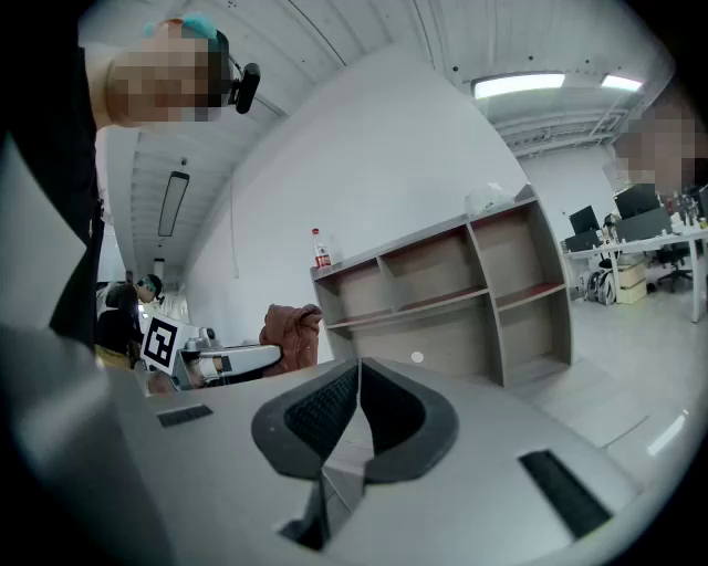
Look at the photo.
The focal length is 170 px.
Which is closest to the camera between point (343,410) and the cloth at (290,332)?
Point (343,410)
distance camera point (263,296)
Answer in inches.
About 45.0 inches
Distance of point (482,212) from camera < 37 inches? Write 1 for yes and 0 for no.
1
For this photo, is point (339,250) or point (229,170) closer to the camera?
Point (339,250)
